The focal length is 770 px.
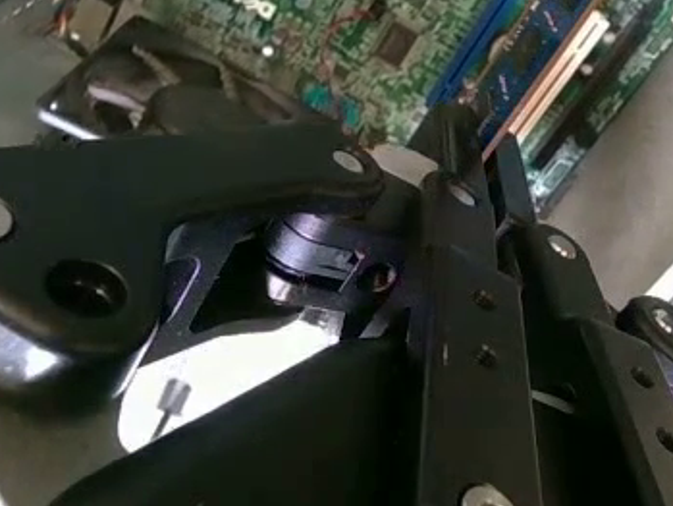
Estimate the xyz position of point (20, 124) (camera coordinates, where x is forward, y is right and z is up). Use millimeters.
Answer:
(268, -106, 44)

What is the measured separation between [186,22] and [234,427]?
1.046 ft

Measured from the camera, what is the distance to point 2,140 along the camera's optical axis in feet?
0.834

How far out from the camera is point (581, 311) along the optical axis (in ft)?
0.352

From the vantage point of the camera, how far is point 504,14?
33.7 cm

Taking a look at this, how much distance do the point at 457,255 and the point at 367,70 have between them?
0.914ft

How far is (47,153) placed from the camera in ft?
0.282

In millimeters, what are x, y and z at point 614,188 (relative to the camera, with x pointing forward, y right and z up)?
(342, 129, 30)

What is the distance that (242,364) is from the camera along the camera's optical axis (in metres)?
0.489

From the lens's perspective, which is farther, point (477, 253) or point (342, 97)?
point (342, 97)

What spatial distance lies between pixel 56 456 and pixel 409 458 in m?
0.030

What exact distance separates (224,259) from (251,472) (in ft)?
0.116

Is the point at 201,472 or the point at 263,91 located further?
the point at 263,91

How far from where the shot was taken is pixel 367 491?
0.072m

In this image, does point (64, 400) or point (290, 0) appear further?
point (290, 0)

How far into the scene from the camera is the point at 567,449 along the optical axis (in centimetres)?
8.5

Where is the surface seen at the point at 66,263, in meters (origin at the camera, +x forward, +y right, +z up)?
(0.076, -0.025, -0.001)

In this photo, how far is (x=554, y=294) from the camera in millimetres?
108

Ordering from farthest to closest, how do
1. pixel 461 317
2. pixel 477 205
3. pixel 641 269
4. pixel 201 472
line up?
pixel 641 269 → pixel 477 205 → pixel 461 317 → pixel 201 472

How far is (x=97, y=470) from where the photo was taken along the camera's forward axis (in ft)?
0.232

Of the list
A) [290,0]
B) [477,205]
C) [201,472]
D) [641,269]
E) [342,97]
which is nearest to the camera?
[201,472]

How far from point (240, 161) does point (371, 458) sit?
43 mm
